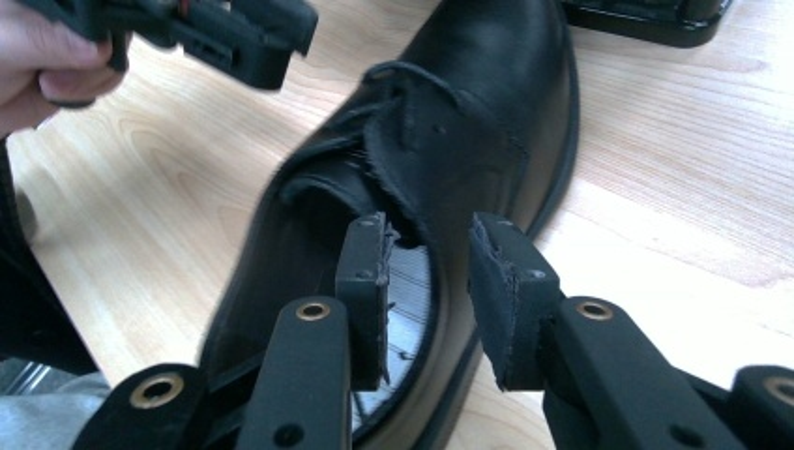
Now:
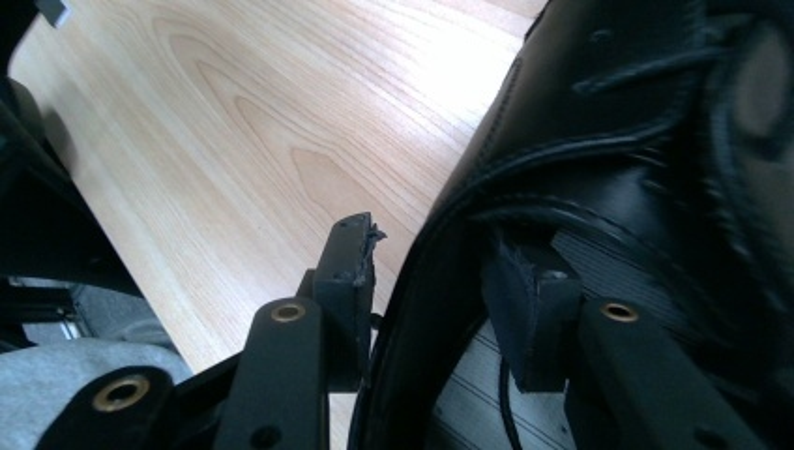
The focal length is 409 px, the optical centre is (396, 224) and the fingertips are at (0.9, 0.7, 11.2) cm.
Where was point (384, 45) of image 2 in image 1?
[290, 131]
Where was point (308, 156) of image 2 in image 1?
[231, 212]
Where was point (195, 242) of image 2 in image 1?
[134, 288]
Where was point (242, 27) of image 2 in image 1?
[189, 123]
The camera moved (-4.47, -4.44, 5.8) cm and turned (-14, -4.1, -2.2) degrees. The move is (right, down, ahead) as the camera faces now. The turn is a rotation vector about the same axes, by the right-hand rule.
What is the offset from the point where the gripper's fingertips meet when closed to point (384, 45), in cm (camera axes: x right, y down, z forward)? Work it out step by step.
Match in image 1: (290, 131)
Lens distortion: small
Corrected for the turn = (290, 131) rotated by (14, 4.1, 2.2) degrees = (318, 16)
Parallax in x = 318 - 384 = -66 px
Pixels from centre = 318 - 396 = -78 px
Depth = (focal length × move right - pixels from centre × move ahead) / parallax = (409 × (-4.47) - (-78) × 5.8) / (-66) = (-1828.23 - (-452.4)) / (-66) = -1375.83 / (-66) = 20.8 cm
Right of the camera = (x - centre x) × depth / focal length = (384 - 396) × 20.8 / 409 = -0.6 cm
Down from the camera = (y - centre y) × depth / focal length = (45 - 224) × 20.8 / 409 = -9.1 cm
Offset = (right, down, depth) - fingertips = (-0.6, -9.1, 20.8) - (0.9, 0.7, 11.2) = (-1.5, -9.8, 9.6) cm
Would the fingertips close on that exact spot? no
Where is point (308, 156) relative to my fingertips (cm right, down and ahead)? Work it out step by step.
Match in image 1: (231, 212)
Lens distortion: small
Corrected for the turn = (231, 212) rotated by (14, 4.1, 2.2) degrees = (261, 105)
Parallax in y = 105 - 156 = -51 px
Pixels from centre = 105 - 224 = -119 px
Depth = (focal length × move down - pixels from centre × move ahead) / parallax = (409 × (-4.44) - (-119) × 5.8) / (-51) = (-1815.96 - (-690.2)) / (-51) = -1125.76 / (-51) = 22.1 cm
Right of the camera = (x - centre x) × depth / focal length = (308 - 396) × 22.1 / 409 = -4.8 cm
Down from the camera = (y - centre y) × depth / focal length = (156 - 224) × 22.1 / 409 = -3.7 cm
Offset = (right, down, depth) - fingertips = (-4.8, -3.7, 22.1) - (0.9, 0.7, 11.2) = (-5.7, -4.4, 10.9) cm
Would the fingertips close on that exact spot? no
